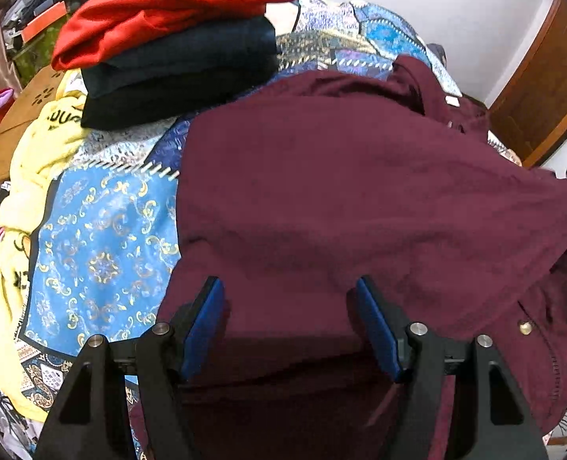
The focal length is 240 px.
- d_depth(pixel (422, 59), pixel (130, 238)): 23.8 cm
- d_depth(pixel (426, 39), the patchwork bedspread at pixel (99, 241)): 84.0 cm
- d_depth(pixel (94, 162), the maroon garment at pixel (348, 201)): 3.7 cm
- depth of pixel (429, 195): 15.1 cm
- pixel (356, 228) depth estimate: 14.5 cm
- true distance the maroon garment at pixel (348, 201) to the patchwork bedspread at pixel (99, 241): 21.0 cm
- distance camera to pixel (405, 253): 13.7 cm
